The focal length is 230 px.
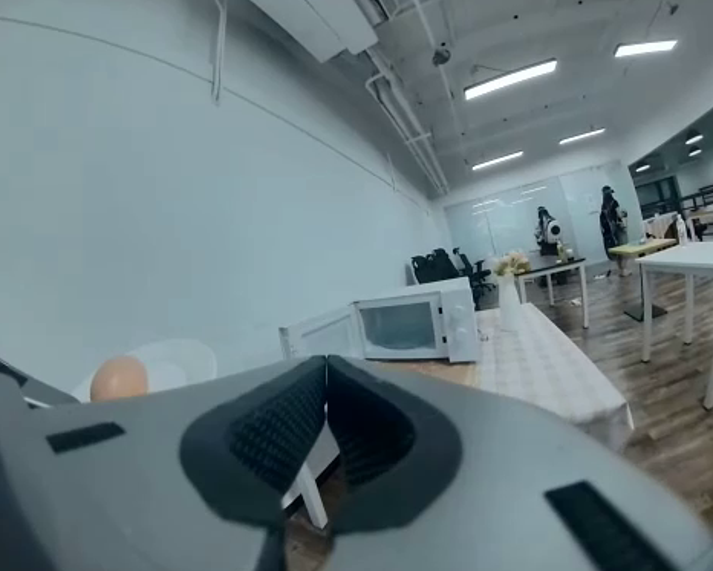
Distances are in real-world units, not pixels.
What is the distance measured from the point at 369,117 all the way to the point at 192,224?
2926 mm

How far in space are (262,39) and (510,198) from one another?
5.631 m

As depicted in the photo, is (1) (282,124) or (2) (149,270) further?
(1) (282,124)

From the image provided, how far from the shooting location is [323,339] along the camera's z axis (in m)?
0.760

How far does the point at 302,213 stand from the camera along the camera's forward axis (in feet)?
4.028

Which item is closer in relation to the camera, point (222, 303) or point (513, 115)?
point (222, 303)

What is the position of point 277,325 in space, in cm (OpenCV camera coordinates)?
(-34.6, 18.4, 99.6)

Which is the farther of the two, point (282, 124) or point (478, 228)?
point (478, 228)

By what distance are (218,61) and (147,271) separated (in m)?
1.048

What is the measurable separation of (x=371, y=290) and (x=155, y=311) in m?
1.499

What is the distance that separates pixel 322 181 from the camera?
1.441 m

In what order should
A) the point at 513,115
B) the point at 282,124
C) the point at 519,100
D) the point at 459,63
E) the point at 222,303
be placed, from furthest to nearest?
the point at 513,115 > the point at 519,100 > the point at 459,63 > the point at 282,124 > the point at 222,303

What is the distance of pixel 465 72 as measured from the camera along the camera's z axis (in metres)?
2.304

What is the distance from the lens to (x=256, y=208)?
0.938m

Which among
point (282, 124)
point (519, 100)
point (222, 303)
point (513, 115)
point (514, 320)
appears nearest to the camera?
point (222, 303)

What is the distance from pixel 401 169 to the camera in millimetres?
3470

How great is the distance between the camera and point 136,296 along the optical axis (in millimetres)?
507

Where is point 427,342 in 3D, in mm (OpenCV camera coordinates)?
(255, 206, 831)

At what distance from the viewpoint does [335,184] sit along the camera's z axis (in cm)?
159.7

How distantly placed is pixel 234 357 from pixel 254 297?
250 millimetres

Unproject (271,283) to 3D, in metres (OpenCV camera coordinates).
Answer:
(-0.376, 0.000, 0.986)

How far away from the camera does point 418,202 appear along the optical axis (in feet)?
13.354

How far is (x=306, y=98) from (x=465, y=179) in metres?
4.979
